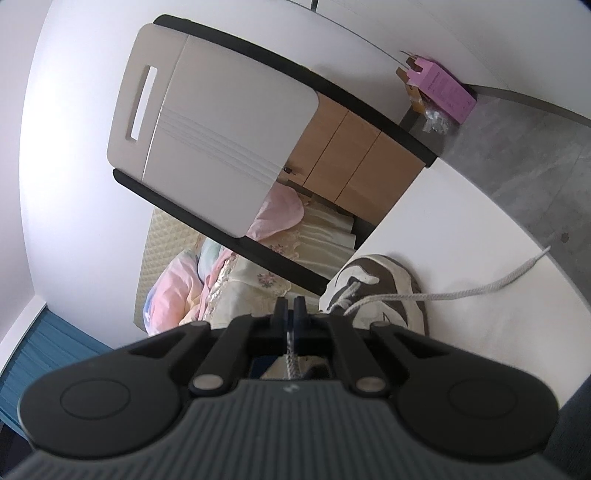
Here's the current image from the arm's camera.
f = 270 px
How far off is the pink box at (447, 89) from the light wood drawer box at (355, 159)? Tell me briefly. -> About 0.486 meters apart.
Quick one: depth of the pink box at (447, 89)? Tell me briefly. -> The pink box at (447, 89) sits about 0.816 meters away.
Note to self: check how much farther pixel (170, 243) is from the camera than the light wood drawer box at (355, 159). Tell me briefly. -> Roughly 0.596 meters farther from the camera.
How far is pixel (420, 317) from me, looking through this camera? Tell me briefly. -> 0.241 meters.
camera to pixel (133, 356) distance pls
Tell me briefly. -> The camera is 0.060 meters from pixel (133, 356).
The white table at (462, 229) to the chair at (207, 137), how far? Tell me briefly. -> Straight line: 0.384 meters.
